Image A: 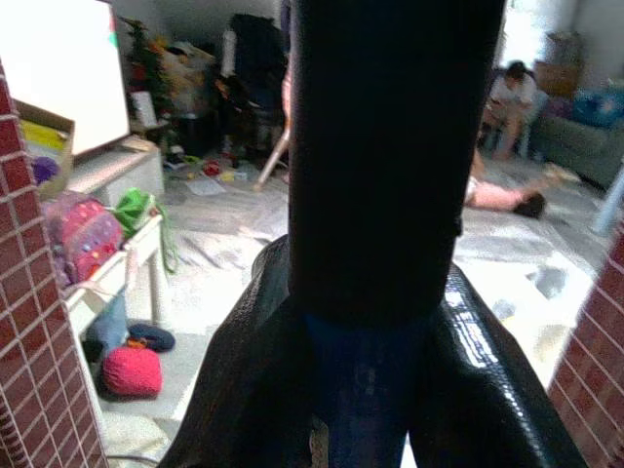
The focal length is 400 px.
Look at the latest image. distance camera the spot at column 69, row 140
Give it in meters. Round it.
0.98m

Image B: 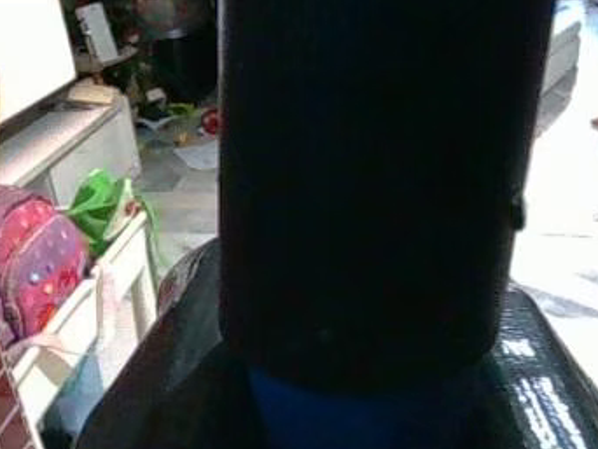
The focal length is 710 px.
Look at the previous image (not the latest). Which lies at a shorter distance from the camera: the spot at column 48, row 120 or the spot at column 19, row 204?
the spot at column 19, row 204

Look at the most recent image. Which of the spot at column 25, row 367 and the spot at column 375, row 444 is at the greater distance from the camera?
the spot at column 25, row 367

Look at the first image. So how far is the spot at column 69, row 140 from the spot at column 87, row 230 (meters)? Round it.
0.29m

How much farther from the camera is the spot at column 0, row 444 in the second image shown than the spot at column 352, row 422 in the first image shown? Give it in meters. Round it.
0.61m

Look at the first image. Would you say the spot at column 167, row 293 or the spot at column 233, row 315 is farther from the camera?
the spot at column 167, row 293

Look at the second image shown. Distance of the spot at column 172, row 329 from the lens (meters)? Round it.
0.07m

